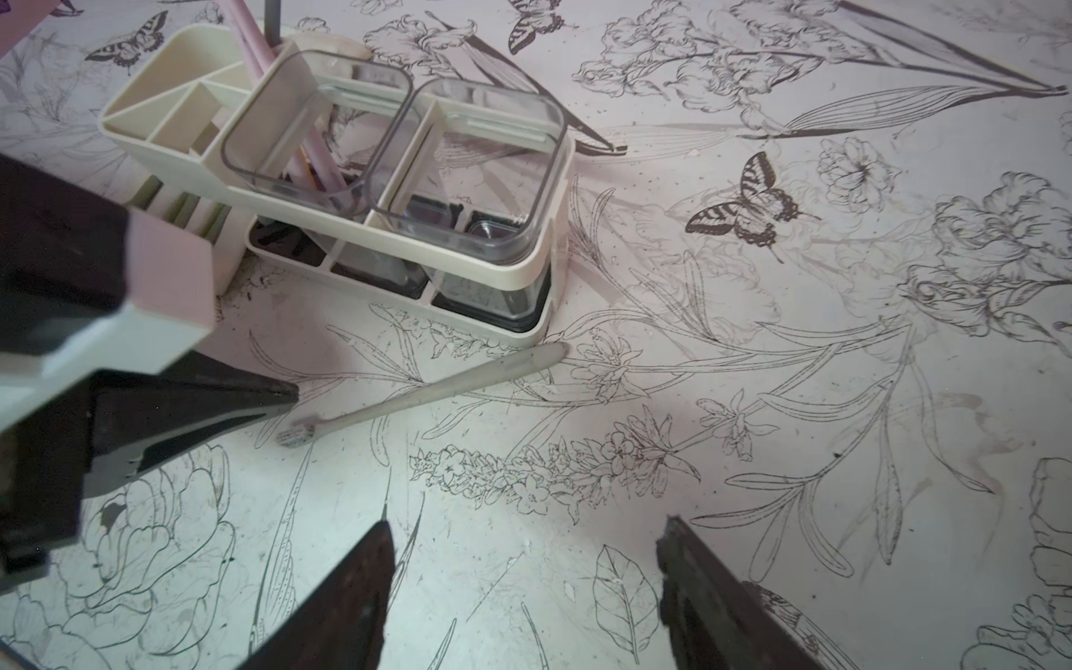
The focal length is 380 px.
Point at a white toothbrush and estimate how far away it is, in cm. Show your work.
Position in the image: (519, 364)
Edges: (276, 440), (566, 349)
Span in pixels = sqrt((566 - 276)^2 + (440 - 349)^2) = 304 px
Physical span ≈ 19.3 cm
Distance = focal length * physical span / span in pixels = 380 * 19.3 / 304 = 24.1 cm
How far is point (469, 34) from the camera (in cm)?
35.7
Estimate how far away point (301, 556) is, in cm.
21.7
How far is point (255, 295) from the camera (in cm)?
27.6
